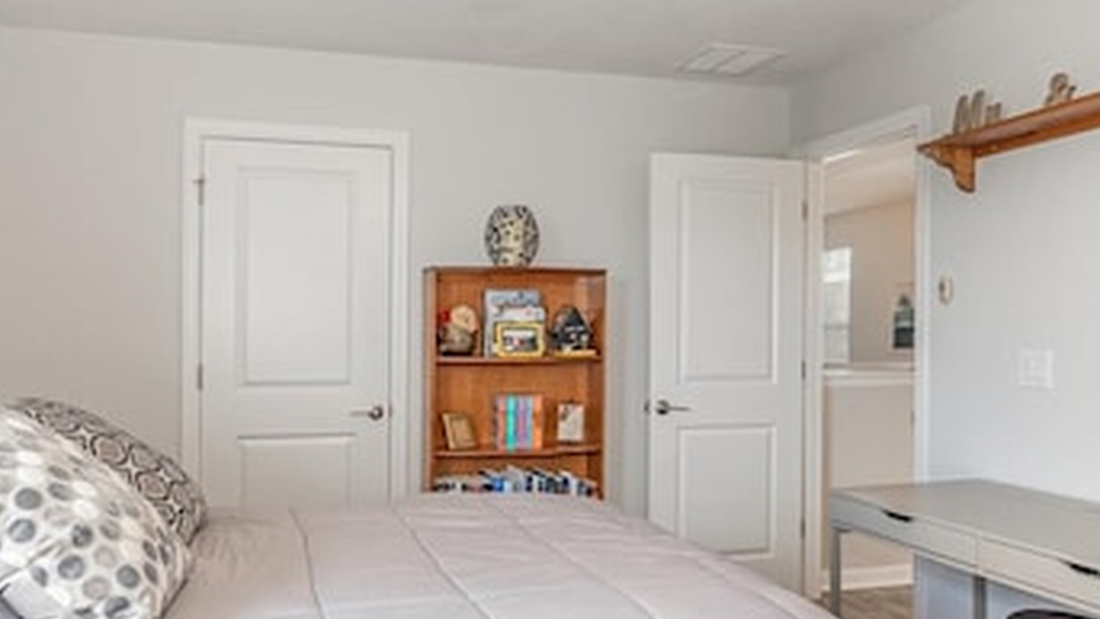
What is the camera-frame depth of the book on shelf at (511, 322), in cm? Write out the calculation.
Edge pixels: (514, 287), (514, 357)
Real size across the view ≈ 31.0 cm
Size in pixels = 357 − 287 = 70 px
Focal length ≈ 950 px
Distance from the camera = focal length × real size ÷ size in pixels = 950 × 31.0 ÷ 70 = 420.7 cm
